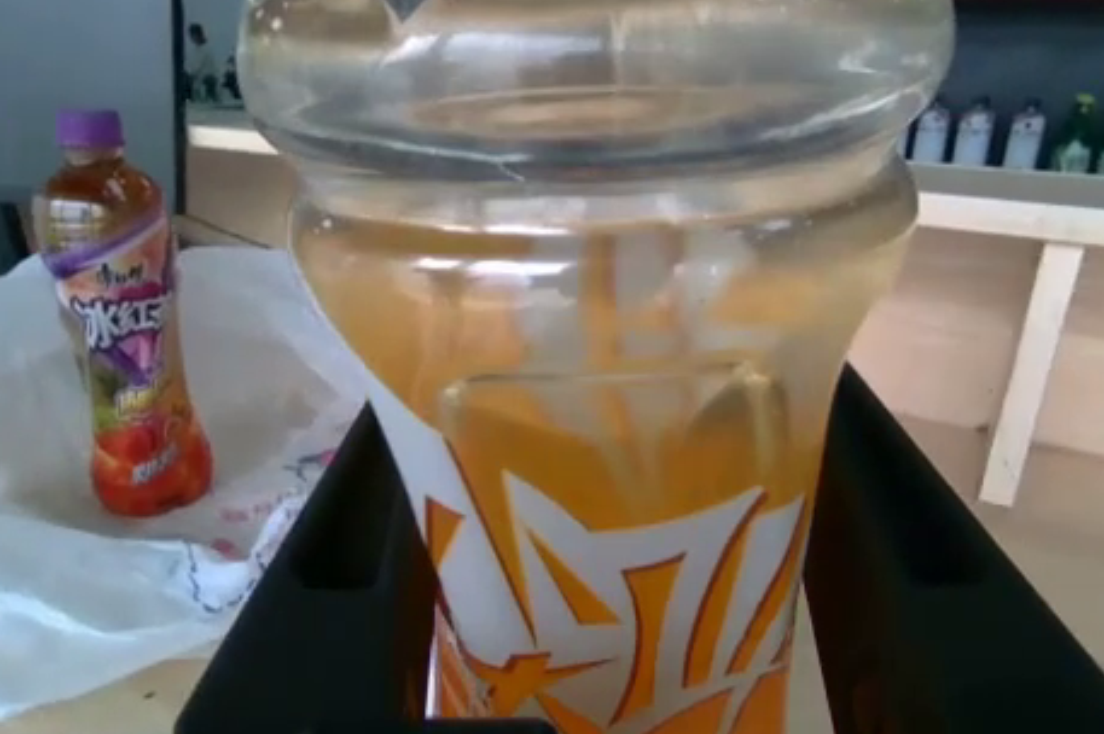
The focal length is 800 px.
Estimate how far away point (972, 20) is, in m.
1.659
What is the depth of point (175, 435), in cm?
44.1
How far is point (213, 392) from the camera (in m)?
0.510
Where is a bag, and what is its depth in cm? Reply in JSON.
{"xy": [3, 546], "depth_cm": 35.2}
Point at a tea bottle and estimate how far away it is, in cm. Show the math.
Location: (121, 341)
Opposite edges: (75, 112), (168, 511)
Span in the image = sqrt((168 - 75)^2 + (511 - 112)^2) = 410 px
Physical span: about 21.5 cm
Depth = focal length * physical span / span in the image = 800 * 21.5 / 410 = 42.0 cm
